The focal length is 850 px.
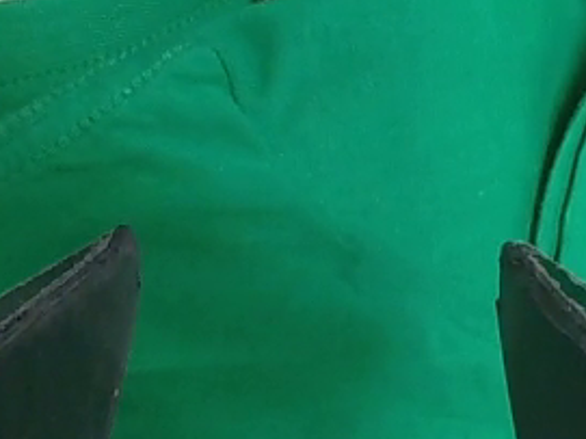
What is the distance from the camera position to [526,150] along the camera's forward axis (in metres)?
0.227

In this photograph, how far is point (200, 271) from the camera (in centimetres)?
19.4

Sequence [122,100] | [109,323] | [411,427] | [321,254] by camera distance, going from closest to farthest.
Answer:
[109,323], [122,100], [321,254], [411,427]

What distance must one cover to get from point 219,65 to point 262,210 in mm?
35

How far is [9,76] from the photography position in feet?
0.558

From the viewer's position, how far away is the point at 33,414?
4.21 inches

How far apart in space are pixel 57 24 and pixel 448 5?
0.095 meters

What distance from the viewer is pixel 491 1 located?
213mm

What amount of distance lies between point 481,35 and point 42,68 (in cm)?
10.9

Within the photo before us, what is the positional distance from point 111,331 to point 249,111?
71mm

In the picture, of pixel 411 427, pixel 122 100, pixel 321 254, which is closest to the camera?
pixel 122 100

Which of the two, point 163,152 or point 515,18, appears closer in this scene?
point 163,152

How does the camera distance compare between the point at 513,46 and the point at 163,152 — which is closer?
the point at 163,152

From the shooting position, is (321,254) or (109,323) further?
(321,254)

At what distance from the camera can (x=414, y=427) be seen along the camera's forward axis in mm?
228

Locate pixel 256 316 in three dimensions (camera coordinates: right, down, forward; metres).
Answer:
(-0.008, 0.023, 0.203)

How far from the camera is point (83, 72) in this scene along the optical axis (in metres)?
0.175

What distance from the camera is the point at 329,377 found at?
0.215m

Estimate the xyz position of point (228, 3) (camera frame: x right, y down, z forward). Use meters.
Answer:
(-0.014, -0.048, 0.185)

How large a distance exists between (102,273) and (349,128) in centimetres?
8.8

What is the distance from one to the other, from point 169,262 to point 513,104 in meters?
0.100

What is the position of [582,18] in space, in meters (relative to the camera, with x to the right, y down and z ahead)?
(0.080, -0.056, 0.226)

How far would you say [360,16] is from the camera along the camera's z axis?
198mm
